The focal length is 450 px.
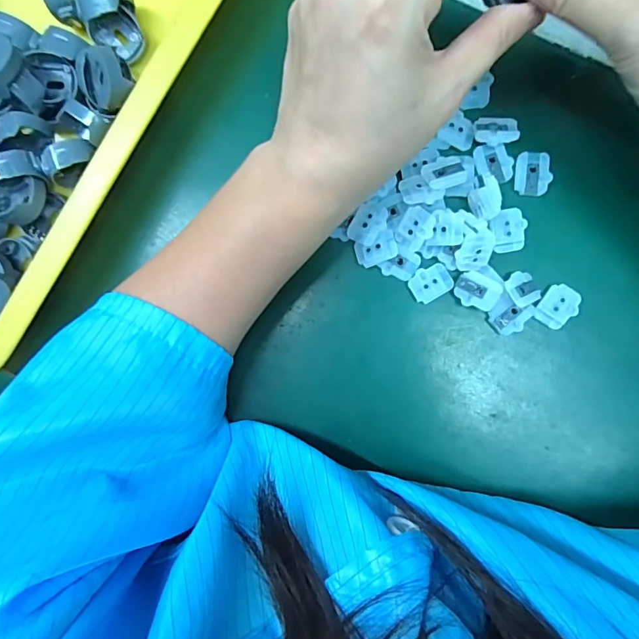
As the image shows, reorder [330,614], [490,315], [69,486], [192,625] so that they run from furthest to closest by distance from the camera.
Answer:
[490,315], [69,486], [330,614], [192,625]

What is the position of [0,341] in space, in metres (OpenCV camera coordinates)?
(-0.162, 0.011, 0.224)

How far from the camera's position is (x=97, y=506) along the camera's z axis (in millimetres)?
176

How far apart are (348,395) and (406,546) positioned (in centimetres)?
9.3

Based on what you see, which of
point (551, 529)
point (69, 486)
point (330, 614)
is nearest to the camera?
point (330, 614)

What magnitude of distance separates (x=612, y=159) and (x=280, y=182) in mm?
174

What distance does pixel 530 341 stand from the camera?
0.241m

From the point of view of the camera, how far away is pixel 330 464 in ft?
0.643

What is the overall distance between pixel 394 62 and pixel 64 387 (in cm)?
17.5

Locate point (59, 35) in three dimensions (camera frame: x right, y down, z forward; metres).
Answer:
(-0.134, -0.146, 0.231)

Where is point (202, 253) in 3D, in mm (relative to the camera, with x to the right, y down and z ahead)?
(-51, -29, 196)

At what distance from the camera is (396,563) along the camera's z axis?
16.3 cm

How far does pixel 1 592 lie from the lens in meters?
0.138

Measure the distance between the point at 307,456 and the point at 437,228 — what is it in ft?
0.419

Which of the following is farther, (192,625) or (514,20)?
(514,20)

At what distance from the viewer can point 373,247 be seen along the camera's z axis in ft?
0.783

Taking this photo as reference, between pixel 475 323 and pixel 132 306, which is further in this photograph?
pixel 475 323

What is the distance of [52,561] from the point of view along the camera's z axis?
15.0cm

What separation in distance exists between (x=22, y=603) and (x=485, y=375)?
21.9 cm

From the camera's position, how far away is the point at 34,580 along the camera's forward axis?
0.468 ft

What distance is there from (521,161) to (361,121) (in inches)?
4.29

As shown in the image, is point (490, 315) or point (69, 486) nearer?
point (69, 486)

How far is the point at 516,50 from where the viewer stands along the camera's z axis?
0.238 m
